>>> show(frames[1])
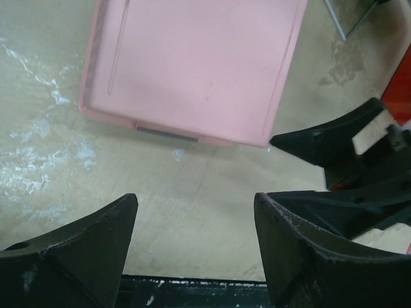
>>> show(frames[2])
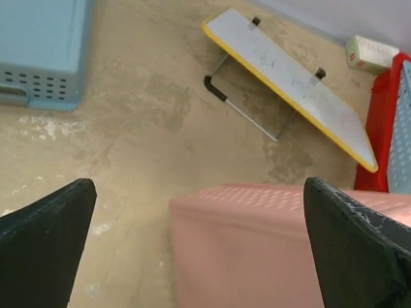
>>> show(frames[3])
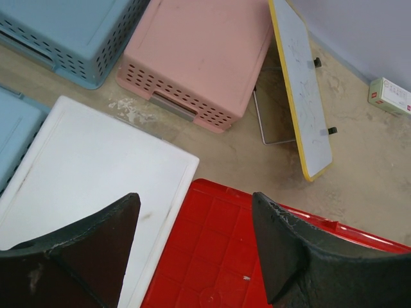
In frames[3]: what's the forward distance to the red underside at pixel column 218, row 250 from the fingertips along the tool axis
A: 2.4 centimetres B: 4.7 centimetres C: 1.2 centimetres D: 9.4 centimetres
B

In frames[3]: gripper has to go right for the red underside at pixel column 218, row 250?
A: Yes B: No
A

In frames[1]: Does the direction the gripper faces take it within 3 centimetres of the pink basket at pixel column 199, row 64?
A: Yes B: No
A

